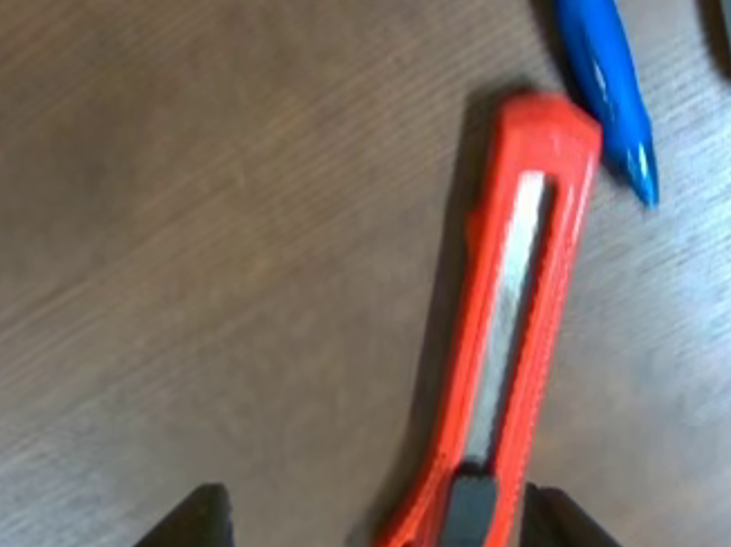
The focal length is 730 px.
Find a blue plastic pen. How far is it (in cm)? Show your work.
Location: (590, 23)
Opposite edges: (563, 36), (617, 18)
Apparent size = √((617 − 563)² + (36 − 18)²) = 57 px
Physical size ≈ 1.1 cm
Distance = focal length × physical size / apparent size = 730 × 1.1 / 57 = 14.1 cm
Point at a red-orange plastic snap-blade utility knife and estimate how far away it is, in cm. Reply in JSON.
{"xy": [440, 545], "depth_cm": 19.8}
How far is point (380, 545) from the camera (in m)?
0.208
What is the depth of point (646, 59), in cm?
16.3
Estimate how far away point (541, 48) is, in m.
0.161
